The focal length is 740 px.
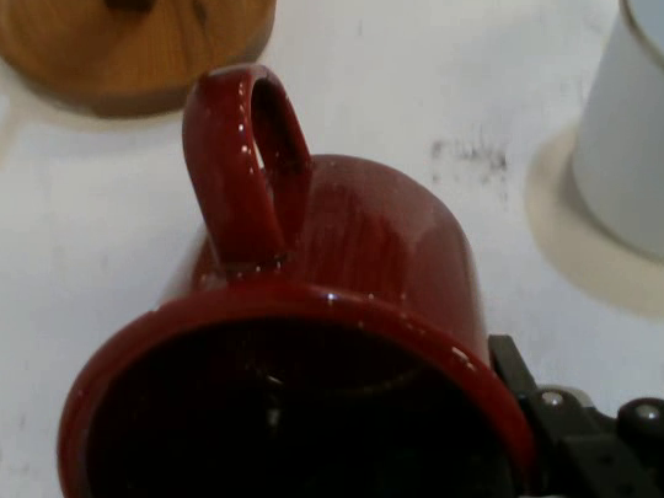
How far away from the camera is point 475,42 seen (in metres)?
0.372

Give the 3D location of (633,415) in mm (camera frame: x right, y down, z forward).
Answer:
(53, 29, 130)

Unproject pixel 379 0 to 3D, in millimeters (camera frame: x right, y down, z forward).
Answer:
(25, -131, 392)

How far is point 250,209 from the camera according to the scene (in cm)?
12.2

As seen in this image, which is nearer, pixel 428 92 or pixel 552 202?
pixel 552 202

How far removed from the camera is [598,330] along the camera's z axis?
0.937 ft

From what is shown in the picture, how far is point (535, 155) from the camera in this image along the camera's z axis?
0.332 metres

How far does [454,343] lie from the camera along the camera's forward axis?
0.120 meters

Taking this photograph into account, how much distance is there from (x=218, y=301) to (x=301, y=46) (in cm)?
28.4

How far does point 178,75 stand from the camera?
0.345 m

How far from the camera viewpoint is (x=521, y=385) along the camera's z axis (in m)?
0.147

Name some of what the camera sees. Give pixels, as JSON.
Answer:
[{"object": "red mug", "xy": [321, 327]}]

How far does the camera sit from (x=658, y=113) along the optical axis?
0.246 metres

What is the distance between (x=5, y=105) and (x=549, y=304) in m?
0.270

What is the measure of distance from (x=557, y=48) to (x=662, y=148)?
131 millimetres

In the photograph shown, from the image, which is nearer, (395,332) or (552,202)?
(395,332)

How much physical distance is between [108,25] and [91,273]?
0.423 ft

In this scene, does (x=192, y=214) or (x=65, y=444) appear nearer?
(x=65, y=444)
